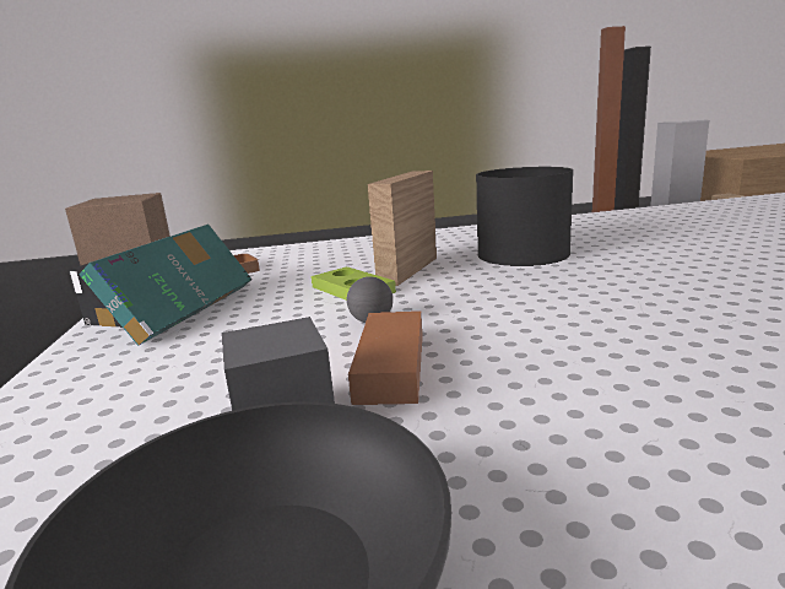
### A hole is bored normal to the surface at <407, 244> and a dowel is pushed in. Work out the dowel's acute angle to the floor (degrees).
0 degrees.

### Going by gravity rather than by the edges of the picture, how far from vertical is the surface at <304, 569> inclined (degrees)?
90 degrees.

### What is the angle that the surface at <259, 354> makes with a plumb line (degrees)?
90 degrees.

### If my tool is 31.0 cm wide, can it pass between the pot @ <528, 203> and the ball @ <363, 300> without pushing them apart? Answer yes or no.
No.

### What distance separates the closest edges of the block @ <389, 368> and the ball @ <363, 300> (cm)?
1.5 cm.

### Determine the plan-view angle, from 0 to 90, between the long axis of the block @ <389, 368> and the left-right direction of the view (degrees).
85 degrees.

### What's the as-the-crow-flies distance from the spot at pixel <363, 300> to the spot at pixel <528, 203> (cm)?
23.4 cm.

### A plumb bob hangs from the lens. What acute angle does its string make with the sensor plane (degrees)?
19 degrees.

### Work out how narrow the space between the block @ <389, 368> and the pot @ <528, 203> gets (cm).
20.9 cm.

